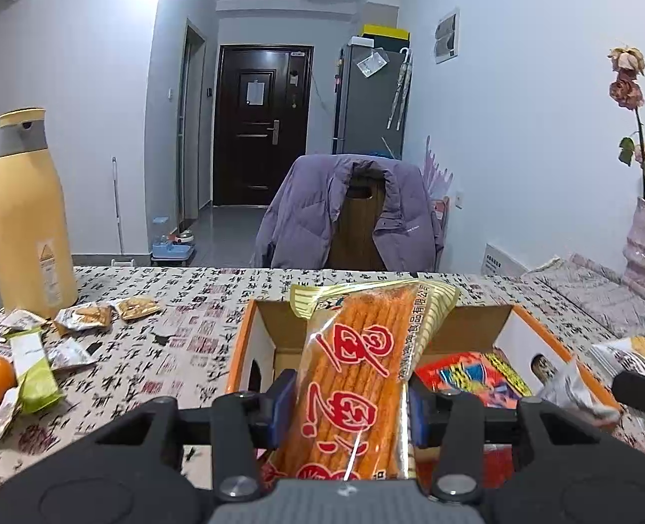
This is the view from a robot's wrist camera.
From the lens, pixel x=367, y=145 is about 2979 mm away.
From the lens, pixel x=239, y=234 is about 3522 mm away.
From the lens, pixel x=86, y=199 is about 2404 mm away.
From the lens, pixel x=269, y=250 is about 1250 mm away.
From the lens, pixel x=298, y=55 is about 4182 mm away.
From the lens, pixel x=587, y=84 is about 878 mm away.
